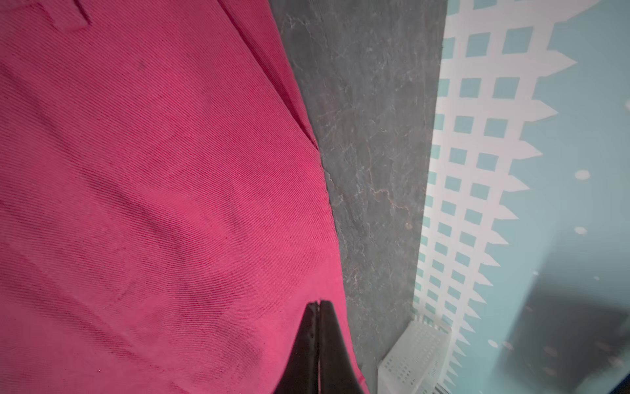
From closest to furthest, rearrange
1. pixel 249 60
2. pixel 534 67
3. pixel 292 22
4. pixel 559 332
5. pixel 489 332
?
pixel 249 60, pixel 292 22, pixel 534 67, pixel 559 332, pixel 489 332

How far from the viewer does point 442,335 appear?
2.127ft

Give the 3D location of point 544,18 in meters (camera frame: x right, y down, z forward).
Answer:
(0.305, -0.219, 0.297)

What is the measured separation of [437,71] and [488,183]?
22.4 cm

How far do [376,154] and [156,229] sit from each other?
277 mm

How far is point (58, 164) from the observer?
12.5cm

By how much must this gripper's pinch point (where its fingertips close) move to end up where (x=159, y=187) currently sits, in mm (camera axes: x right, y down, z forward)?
(-115, -53, 64)

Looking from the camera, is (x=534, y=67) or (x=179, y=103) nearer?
(x=179, y=103)

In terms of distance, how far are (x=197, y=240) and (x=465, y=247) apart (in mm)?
561

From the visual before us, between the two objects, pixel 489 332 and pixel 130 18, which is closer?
pixel 130 18

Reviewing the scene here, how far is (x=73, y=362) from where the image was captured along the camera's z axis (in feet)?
0.52

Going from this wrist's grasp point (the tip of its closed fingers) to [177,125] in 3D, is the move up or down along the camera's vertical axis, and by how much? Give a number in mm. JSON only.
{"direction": "up", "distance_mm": 94}

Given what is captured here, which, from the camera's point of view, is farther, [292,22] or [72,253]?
[292,22]

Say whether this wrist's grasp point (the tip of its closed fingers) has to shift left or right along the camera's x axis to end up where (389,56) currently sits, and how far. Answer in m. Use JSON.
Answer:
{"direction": "right", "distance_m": 0.092}

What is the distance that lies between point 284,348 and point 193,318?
153mm

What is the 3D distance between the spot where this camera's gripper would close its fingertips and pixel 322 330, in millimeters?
20

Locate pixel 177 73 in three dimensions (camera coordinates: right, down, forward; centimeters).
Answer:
(-9.4, -7.3, 14.7)

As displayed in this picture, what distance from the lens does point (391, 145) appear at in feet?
1.14

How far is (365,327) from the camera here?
489 mm

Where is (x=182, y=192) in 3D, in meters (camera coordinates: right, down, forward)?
(-0.105, 0.001, 0.170)

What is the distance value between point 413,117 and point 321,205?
0.731 feet

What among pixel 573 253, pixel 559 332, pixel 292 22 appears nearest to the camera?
pixel 292 22

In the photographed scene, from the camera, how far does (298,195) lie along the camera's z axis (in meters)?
0.25

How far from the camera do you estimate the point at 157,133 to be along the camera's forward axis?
0.15 metres

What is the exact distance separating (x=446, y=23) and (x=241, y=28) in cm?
38.0

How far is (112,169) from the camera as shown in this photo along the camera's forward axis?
141mm

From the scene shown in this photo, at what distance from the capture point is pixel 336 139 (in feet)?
0.88
